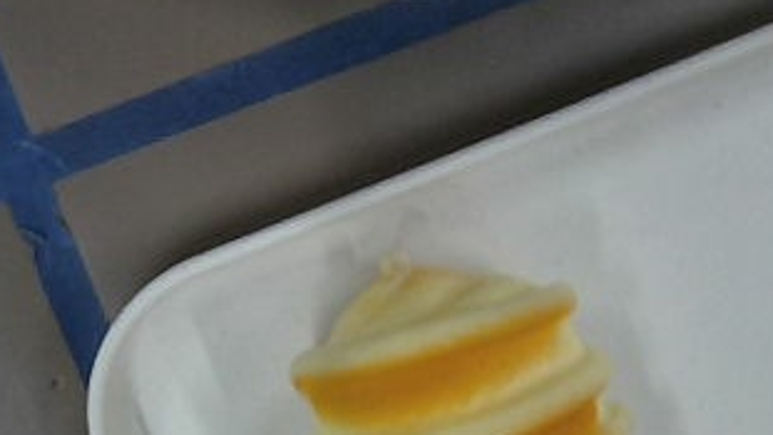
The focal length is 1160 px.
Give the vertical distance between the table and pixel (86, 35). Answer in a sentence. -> Measured up from the table, pixel (86, 35) is at 0.000 m.
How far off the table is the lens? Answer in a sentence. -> The lens's height over the table is 0.244 m.
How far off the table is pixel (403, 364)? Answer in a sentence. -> Measured up from the table, pixel (403, 364) is at 0.038 m.
